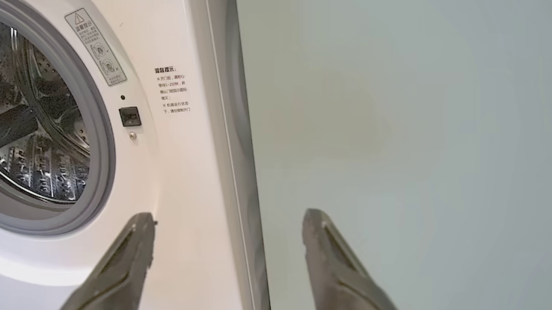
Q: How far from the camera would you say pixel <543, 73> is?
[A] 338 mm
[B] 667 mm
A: [A] 338 mm
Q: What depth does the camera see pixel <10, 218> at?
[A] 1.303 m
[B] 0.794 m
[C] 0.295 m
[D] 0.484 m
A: [D] 0.484 m
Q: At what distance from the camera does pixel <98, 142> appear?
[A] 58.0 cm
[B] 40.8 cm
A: [B] 40.8 cm
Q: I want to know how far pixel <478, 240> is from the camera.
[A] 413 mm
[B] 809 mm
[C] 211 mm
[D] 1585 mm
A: [A] 413 mm
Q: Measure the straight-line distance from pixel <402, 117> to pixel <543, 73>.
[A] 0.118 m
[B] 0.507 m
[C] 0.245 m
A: [A] 0.118 m
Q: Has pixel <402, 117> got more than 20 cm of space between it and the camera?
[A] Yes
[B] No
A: [A] Yes
